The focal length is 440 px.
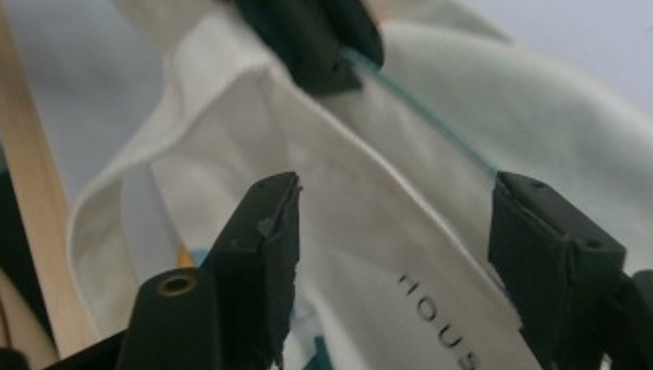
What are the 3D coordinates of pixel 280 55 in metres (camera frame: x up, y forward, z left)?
(0.043, 0.148, 0.015)

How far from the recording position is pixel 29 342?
0.293 m

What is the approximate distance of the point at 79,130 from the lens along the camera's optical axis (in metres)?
0.278

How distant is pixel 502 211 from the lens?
8.7 cm

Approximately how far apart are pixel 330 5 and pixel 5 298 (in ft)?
0.998

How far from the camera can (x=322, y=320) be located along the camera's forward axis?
0.193 m

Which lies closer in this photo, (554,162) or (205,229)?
(554,162)

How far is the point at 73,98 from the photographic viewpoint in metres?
0.289

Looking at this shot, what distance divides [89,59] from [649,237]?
0.336 m

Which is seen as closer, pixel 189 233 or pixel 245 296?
pixel 245 296

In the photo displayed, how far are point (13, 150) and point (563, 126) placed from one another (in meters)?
0.316

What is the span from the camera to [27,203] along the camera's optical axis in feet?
0.895

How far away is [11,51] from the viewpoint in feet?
1.034

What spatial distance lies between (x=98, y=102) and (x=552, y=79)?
0.856 feet

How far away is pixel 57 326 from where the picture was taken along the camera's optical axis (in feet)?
0.796

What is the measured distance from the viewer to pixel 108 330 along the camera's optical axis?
0.697 feet

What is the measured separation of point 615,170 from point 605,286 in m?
0.136

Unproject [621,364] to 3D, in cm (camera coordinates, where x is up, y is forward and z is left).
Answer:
(-2.7, 6.2, -4.4)

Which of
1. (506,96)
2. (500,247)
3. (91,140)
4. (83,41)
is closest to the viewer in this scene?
(500,247)

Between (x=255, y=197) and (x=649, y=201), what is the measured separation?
0.171m

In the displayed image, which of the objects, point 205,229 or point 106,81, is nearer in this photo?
point 205,229

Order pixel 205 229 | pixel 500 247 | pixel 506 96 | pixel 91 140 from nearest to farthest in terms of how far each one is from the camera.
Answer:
pixel 500 247, pixel 506 96, pixel 205 229, pixel 91 140

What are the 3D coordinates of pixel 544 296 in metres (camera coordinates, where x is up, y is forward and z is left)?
(-0.019, 0.073, -0.037)
